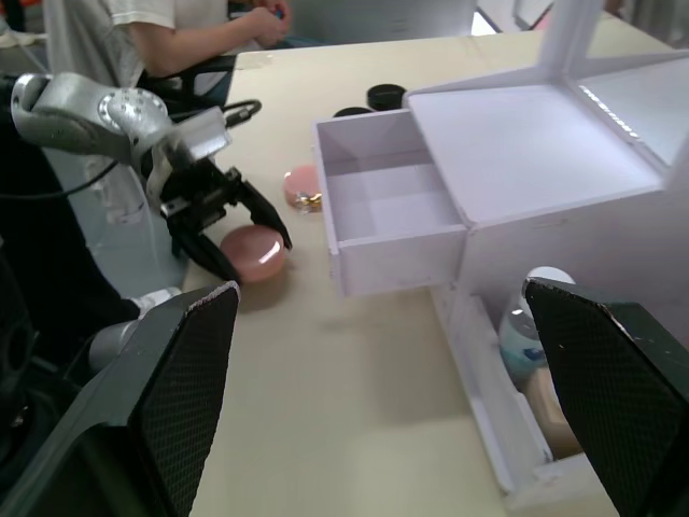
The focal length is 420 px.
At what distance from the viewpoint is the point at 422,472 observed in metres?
0.261

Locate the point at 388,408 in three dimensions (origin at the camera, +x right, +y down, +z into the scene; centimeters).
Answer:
(2.8, 10.6, 29.0)

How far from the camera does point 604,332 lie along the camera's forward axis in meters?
0.074

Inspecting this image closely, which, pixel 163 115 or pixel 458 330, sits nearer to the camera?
pixel 458 330

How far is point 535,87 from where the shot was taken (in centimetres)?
33.9

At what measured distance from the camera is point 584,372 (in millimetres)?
80

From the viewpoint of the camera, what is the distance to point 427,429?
279 mm

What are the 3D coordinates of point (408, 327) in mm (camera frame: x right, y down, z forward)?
(48, 57, 334)

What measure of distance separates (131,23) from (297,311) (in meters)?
0.840

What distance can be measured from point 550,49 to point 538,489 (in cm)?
31.1

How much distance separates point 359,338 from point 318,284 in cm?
6.5

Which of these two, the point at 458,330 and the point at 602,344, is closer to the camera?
the point at 602,344

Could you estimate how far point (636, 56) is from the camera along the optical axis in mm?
345

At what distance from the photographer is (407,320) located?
339 millimetres

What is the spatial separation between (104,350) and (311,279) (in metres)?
0.252

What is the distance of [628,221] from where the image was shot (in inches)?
9.66

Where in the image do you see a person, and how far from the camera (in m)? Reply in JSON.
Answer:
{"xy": [162, 32], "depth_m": 0.881}

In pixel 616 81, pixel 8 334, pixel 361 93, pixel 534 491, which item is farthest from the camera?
pixel 361 93
